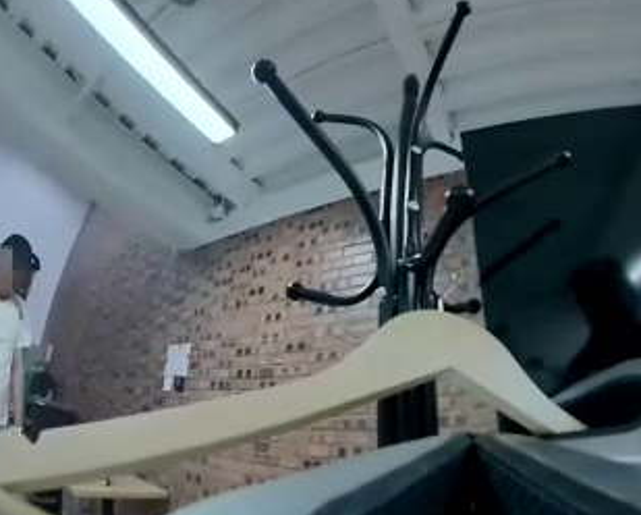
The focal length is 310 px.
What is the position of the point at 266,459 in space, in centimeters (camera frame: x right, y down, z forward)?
(-29.5, 86.4, 129.7)

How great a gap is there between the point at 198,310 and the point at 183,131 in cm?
107.7

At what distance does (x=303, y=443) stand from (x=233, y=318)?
2.707ft

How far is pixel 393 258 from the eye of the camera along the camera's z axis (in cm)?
28.5

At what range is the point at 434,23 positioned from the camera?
3.992 ft

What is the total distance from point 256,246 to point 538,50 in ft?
6.17

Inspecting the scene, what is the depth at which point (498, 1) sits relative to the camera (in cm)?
102.1

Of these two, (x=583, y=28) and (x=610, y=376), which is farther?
(x=583, y=28)

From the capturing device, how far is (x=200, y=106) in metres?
1.41

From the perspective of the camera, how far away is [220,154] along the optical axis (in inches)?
85.70

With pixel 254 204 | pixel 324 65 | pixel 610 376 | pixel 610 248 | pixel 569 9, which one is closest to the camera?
pixel 610 376

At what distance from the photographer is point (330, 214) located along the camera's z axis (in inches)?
69.31

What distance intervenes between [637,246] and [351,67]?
5.328ft

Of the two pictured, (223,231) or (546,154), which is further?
(223,231)

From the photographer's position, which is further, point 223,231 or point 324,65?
point 223,231

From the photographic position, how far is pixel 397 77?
1506mm

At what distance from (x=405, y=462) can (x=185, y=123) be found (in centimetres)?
220.2

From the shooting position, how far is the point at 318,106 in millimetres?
1768

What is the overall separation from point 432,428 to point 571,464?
170mm

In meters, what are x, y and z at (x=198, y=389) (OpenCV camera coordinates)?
(-0.714, 0.700, 1.756)

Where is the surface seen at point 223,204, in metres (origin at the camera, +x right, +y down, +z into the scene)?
(-0.735, -0.389, 2.489)

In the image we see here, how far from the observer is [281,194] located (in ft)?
7.21

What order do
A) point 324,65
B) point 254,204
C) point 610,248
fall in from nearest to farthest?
point 610,248
point 324,65
point 254,204
